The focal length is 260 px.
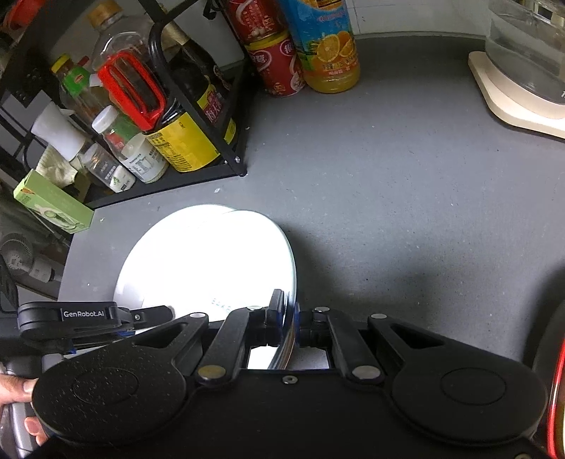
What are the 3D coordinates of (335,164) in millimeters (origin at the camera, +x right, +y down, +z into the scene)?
(49, -72, 268)

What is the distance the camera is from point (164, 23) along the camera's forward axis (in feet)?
0.507

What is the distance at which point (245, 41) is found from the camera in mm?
271

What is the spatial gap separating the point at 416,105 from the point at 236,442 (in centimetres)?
34.6

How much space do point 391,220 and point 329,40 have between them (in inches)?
8.52

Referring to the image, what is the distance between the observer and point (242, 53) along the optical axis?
0.336 meters

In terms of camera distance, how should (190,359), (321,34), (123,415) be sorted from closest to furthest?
(123,415) < (190,359) < (321,34)

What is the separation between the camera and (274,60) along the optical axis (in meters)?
0.288

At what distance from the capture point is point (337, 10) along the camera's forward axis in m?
0.211

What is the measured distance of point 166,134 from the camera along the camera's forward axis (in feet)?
0.787

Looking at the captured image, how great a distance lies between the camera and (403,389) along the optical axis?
0.153ft

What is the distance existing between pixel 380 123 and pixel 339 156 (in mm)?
69

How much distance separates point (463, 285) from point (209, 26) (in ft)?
1.446

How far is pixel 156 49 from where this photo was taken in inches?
6.06

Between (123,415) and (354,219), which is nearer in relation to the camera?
(123,415)

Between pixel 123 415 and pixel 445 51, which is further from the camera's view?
pixel 445 51

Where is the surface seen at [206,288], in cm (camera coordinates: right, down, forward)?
(-6.9, 4.7, 20.7)
